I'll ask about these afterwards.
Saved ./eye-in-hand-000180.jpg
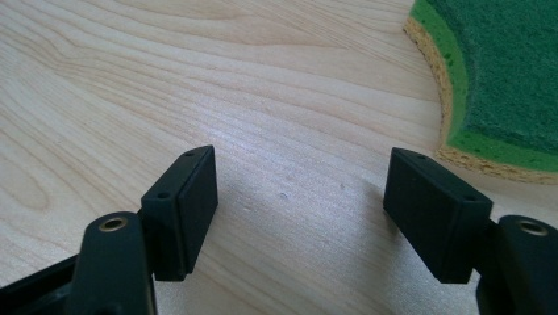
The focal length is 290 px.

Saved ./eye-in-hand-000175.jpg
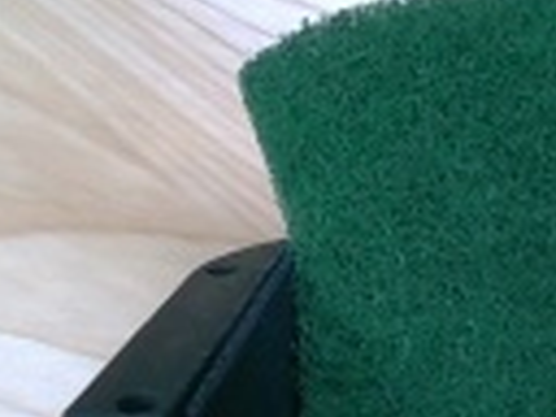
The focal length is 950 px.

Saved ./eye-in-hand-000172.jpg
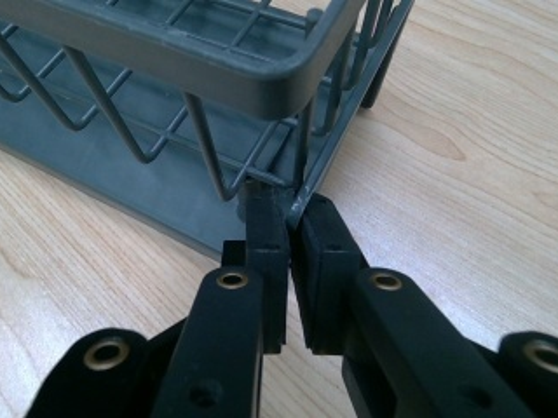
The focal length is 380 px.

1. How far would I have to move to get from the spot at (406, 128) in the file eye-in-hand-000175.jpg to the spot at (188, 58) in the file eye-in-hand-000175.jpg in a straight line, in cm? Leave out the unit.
7.3
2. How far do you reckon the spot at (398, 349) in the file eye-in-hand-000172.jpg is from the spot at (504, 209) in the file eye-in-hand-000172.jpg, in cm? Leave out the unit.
12.3
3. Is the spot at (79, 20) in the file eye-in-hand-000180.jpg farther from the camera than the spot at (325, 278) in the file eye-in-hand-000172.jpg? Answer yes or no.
yes
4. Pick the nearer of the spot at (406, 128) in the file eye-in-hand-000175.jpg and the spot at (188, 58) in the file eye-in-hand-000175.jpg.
spot at (406, 128) in the file eye-in-hand-000175.jpg
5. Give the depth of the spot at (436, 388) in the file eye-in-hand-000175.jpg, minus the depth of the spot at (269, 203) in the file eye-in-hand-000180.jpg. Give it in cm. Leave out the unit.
-2.4
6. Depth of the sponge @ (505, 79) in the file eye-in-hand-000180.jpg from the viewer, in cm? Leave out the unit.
10.3
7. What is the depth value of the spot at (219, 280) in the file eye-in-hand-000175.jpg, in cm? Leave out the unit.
9.4
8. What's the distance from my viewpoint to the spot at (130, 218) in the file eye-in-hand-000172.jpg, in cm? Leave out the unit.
15.0
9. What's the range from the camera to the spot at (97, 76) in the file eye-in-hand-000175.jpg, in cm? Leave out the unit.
16.2
